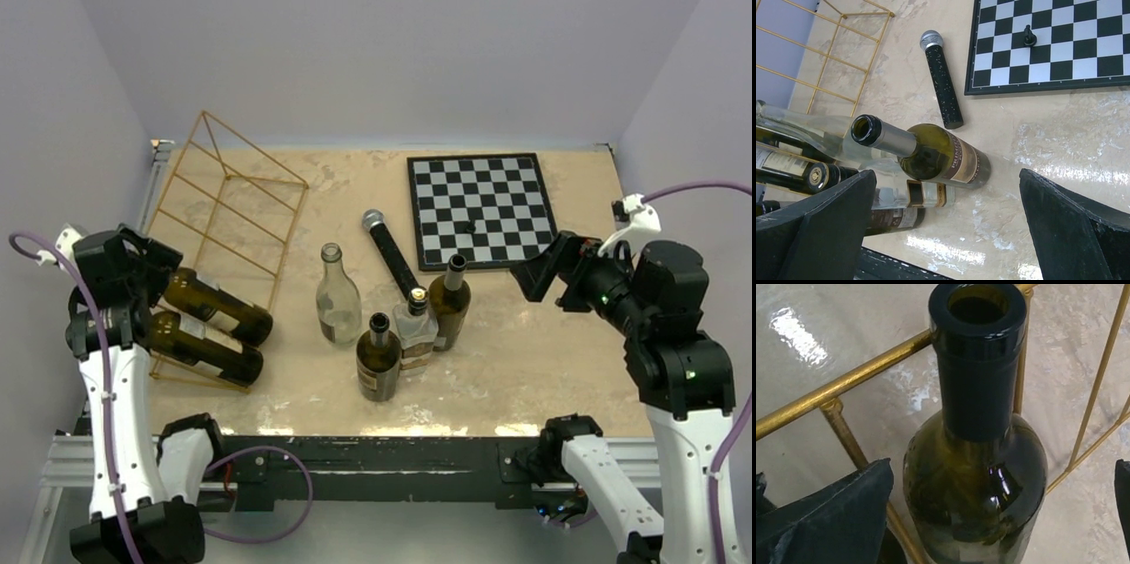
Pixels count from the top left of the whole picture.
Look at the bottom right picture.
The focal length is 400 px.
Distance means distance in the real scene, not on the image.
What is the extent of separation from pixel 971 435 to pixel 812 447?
215 millimetres

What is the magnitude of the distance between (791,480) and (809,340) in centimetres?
10.8

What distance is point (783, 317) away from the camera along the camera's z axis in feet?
1.042

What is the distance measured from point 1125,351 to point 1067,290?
0.340 ft

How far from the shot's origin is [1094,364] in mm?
415

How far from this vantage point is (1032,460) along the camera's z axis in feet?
0.596

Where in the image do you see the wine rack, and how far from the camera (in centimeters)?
(1129,286), 20.4 centimeters

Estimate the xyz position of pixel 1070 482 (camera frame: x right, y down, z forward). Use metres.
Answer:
(0.138, 0.064, 0.414)

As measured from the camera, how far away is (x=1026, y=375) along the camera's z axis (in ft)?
1.272

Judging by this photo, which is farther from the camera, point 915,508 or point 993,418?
point 915,508

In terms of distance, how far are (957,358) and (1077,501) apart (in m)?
0.353

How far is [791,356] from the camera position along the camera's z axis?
1.054 ft

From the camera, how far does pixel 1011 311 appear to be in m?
0.108

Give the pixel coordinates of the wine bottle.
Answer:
[973, 481]

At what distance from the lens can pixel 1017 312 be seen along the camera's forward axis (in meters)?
0.108

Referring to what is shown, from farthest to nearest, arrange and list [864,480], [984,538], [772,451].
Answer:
[772,451]
[984,538]
[864,480]

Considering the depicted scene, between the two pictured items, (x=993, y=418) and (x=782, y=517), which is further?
(x=993, y=418)

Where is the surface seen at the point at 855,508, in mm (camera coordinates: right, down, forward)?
(-24, 24, 123)

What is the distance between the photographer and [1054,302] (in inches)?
15.53
